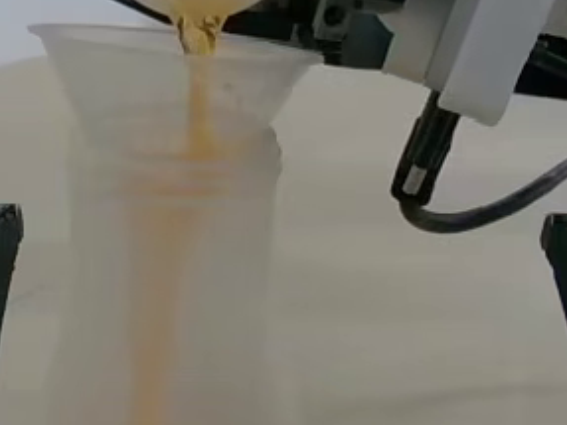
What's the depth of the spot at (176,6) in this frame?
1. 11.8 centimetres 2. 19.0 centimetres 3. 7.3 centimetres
2
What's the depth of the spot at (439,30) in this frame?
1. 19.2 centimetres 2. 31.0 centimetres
1
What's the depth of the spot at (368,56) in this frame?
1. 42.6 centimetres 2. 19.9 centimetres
2
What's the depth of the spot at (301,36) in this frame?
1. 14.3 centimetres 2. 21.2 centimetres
2
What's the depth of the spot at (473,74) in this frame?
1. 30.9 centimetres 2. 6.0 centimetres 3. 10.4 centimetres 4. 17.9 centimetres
4
